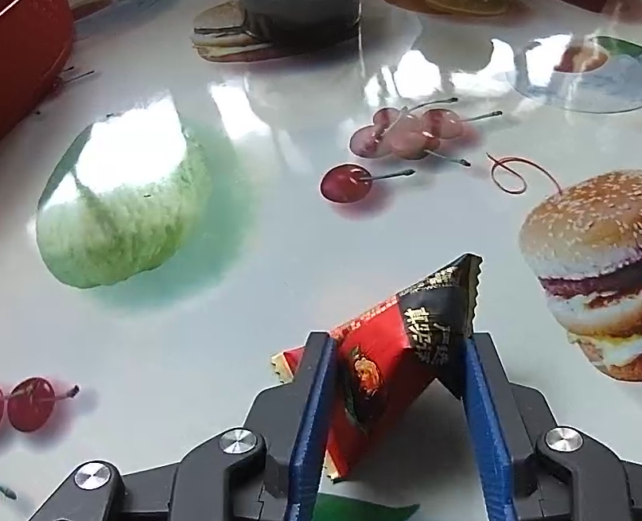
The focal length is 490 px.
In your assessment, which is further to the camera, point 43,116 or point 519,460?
point 43,116

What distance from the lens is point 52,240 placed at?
16.6 centimetres

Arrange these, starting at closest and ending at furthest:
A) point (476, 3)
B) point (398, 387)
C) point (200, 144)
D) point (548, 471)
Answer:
point (548, 471) < point (398, 387) < point (200, 144) < point (476, 3)

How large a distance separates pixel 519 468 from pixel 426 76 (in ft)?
0.607

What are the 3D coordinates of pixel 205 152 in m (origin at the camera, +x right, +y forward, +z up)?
(-0.046, 0.187, 0.042)

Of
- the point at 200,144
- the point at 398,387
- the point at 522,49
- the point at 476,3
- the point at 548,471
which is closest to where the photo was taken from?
the point at 548,471

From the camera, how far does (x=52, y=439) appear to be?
0.125m

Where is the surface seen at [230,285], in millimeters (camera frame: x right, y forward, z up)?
(-29, 153, -8)

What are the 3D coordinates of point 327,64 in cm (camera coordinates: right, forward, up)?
(0.1, 21.9, 9.2)

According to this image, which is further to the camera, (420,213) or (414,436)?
(420,213)

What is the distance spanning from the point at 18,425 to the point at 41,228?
3.02 inches

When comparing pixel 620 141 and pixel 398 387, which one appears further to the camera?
pixel 620 141

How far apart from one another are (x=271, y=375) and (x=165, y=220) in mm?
70

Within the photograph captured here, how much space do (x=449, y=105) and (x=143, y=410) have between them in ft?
0.550

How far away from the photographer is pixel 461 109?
0.197 meters

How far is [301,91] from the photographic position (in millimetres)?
207

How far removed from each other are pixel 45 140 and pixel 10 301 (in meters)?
0.085

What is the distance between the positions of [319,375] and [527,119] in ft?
0.497

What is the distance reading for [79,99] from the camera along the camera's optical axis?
8.46 inches

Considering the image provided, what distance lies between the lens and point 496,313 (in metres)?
0.142

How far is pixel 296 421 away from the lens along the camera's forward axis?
0.089 meters

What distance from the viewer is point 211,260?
0.518ft

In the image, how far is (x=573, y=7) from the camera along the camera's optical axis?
25.9 cm
